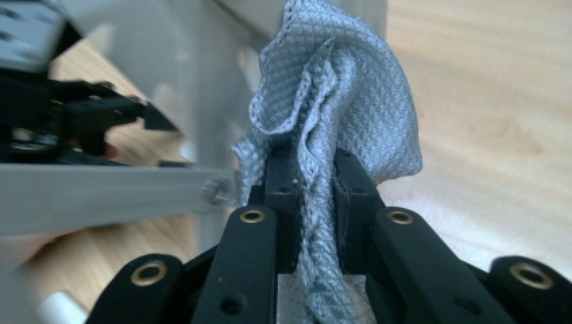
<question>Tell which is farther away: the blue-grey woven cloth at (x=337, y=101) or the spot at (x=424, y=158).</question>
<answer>the spot at (x=424, y=158)</answer>
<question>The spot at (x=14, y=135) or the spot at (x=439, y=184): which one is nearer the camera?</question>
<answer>the spot at (x=14, y=135)</answer>
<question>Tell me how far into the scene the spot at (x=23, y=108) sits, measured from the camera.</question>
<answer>13.7 cm</answer>
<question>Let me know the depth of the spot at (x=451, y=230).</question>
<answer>15.9 cm</answer>
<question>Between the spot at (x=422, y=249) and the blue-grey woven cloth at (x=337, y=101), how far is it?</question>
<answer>6.0 cm</answer>
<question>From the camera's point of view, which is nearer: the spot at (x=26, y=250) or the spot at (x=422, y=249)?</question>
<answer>the spot at (x=422, y=249)</answer>
